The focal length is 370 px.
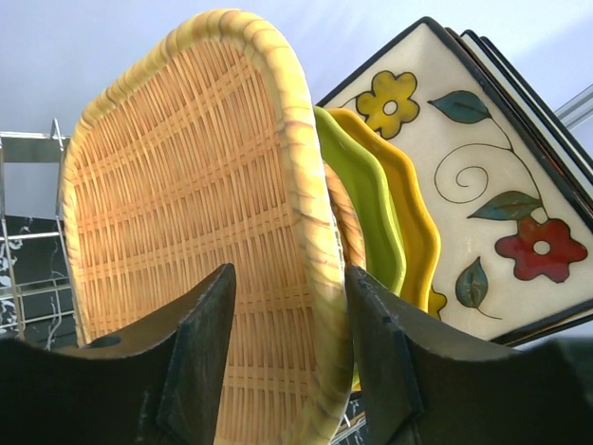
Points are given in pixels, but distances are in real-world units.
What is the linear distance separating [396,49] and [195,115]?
166 mm

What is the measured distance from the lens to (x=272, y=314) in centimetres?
15.2

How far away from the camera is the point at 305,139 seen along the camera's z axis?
129 mm

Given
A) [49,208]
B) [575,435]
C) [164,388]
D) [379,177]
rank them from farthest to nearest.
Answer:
[49,208], [379,177], [164,388], [575,435]

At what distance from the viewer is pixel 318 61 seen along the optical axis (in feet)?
1.438

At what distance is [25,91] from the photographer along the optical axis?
0.385 meters

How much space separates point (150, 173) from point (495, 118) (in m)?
0.209

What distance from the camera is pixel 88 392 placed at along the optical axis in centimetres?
4.7

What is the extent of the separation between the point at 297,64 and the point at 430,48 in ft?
0.534

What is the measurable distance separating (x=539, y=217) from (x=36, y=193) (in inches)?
23.43

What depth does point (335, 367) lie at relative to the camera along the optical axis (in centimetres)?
12.2

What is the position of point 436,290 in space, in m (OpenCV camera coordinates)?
(0.094, 0.046, 0.246)

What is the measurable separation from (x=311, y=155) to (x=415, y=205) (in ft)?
0.313

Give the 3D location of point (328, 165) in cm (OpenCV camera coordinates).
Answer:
(1.8, -3.1, 20.6)

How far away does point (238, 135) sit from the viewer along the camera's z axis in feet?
0.529

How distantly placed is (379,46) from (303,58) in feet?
0.310

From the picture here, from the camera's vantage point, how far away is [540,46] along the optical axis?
501 millimetres

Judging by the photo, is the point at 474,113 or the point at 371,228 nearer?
the point at 371,228

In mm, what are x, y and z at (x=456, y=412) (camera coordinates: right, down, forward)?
(24, 29, 55)

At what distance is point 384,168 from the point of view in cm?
21.1

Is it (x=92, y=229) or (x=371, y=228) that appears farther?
(x=92, y=229)

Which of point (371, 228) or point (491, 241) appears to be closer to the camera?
point (371, 228)

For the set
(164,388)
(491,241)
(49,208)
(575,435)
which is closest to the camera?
(575,435)
